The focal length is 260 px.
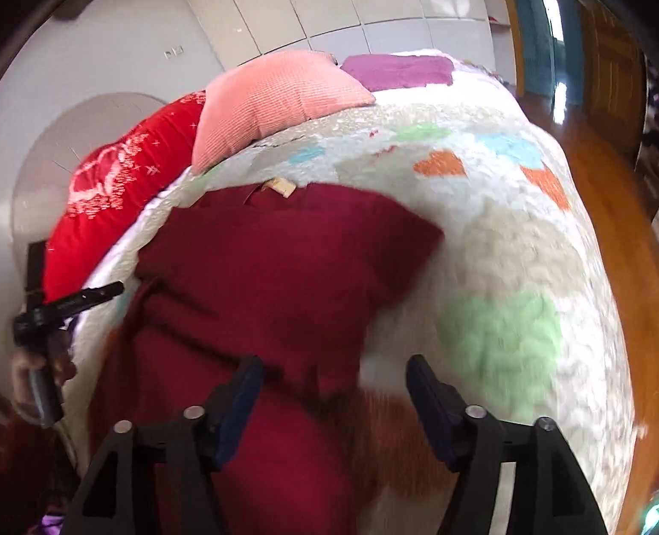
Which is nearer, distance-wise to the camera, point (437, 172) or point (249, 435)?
point (249, 435)

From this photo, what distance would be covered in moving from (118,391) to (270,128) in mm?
535

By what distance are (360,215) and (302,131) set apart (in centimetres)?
35.6

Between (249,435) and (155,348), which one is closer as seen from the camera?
(249,435)

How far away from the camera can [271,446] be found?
13.3 cm

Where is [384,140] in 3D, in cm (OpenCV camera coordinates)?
(8.1, -19.0, 35.3)

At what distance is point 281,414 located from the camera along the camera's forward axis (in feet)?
0.488

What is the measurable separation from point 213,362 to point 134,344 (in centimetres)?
13.7

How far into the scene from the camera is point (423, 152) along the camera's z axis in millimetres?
295

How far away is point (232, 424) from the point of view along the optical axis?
0.071 meters

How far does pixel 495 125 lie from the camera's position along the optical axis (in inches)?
12.15

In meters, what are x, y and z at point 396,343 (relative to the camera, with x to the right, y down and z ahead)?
(0.046, 0.052, 0.171)

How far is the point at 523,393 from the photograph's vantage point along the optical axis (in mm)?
117

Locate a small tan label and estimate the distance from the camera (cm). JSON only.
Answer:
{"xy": [279, 186], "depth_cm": 32.2}

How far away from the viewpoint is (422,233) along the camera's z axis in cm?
20.6

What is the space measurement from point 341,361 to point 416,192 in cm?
18.7

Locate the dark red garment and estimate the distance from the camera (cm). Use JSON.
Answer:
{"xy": [263, 279], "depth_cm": 21.6}

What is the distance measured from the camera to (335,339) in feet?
0.538

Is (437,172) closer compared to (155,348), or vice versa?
(155,348)
